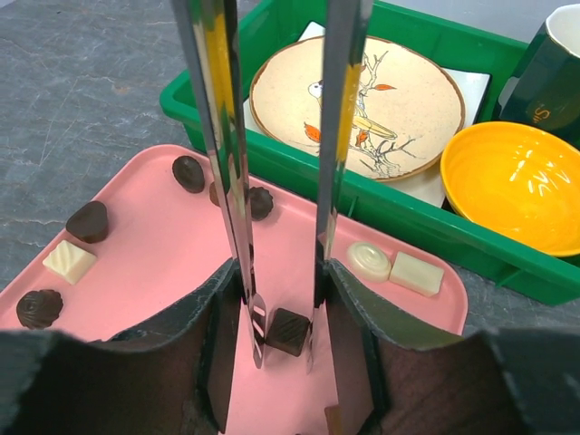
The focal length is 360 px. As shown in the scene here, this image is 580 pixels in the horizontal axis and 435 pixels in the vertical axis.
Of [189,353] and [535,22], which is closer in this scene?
[189,353]

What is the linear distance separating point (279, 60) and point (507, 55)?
22.8 centimetres

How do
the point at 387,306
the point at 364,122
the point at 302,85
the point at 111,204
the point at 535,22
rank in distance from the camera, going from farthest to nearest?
the point at 535,22 → the point at 302,85 → the point at 364,122 → the point at 111,204 → the point at 387,306

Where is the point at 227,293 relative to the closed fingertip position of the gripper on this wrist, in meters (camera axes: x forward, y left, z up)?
(-0.039, 0.017, -0.003)

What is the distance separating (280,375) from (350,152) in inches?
7.59

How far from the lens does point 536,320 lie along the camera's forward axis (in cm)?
26.4

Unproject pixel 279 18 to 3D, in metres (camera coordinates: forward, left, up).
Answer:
(0.394, 0.010, 0.223)

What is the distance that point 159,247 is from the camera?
28.8 cm

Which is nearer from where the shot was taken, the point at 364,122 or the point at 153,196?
the point at 153,196

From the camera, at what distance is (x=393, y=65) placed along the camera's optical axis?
0.37 m

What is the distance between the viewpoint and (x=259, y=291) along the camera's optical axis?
271 millimetres

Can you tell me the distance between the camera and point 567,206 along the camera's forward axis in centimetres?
27.2

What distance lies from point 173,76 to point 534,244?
39.1cm

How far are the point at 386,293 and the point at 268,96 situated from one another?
0.685 feet

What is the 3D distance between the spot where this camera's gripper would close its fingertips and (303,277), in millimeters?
130

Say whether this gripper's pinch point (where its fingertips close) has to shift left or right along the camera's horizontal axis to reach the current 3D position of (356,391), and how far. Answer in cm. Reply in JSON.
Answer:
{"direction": "right", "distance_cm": 1.7}

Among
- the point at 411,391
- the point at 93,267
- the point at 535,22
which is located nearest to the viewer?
the point at 411,391

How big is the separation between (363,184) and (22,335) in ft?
0.77

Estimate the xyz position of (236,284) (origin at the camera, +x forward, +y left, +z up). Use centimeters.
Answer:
(12.6, 1.9, -2.3)

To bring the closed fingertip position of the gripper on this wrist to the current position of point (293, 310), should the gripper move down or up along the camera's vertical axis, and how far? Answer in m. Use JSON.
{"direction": "down", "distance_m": 0.048}

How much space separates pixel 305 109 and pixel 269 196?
10.7 centimetres

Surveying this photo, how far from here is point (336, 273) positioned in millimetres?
124

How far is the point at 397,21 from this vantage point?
374 millimetres

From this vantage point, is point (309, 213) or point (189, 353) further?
point (309, 213)

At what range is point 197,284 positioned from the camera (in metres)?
0.27

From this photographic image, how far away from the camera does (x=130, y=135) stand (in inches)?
14.02

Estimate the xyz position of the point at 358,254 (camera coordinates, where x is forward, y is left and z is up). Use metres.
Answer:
(0.274, -0.054, -0.028)
